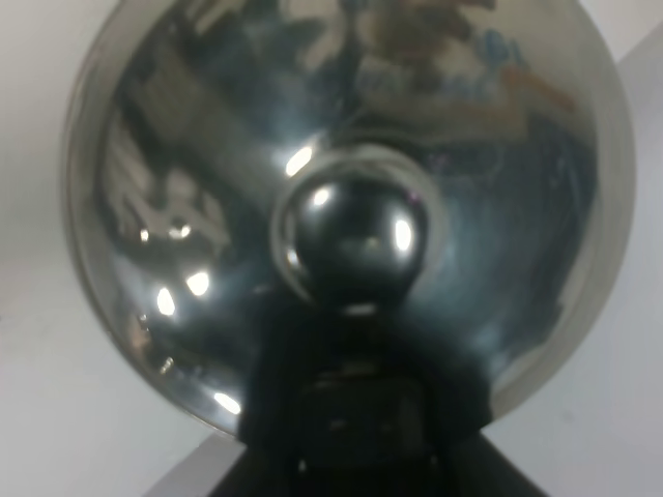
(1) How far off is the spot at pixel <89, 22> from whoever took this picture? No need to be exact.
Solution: About 18 cm from the camera.
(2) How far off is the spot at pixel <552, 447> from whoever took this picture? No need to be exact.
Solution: About 34 cm from the camera.
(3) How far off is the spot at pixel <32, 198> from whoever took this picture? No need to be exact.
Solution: About 21 cm from the camera.
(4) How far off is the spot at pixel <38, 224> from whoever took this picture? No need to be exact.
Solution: About 22 cm from the camera.
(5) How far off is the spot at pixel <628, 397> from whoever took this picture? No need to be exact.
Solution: About 33 cm from the camera.
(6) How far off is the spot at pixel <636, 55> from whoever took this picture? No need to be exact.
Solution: About 30 cm from the camera.
